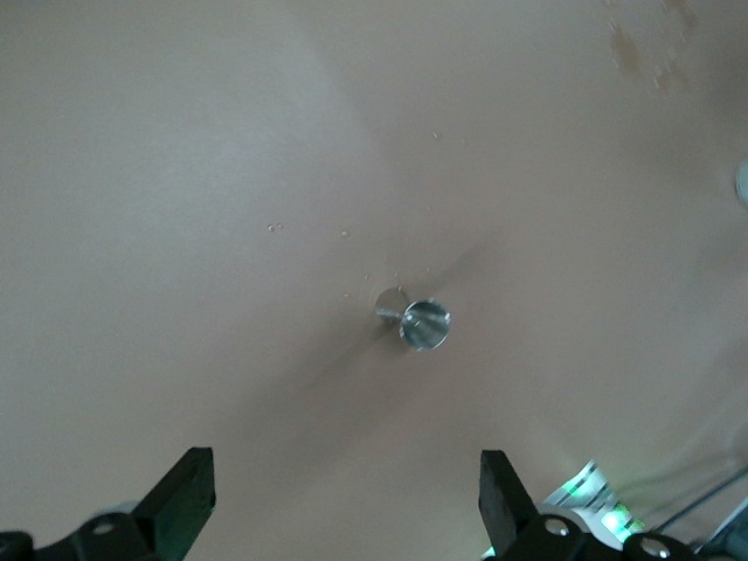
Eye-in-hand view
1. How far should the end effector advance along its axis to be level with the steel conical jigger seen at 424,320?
35.3 centimetres
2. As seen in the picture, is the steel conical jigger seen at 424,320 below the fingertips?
No
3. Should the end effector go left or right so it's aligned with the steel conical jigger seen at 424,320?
Right
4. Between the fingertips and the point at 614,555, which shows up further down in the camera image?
The point at 614,555
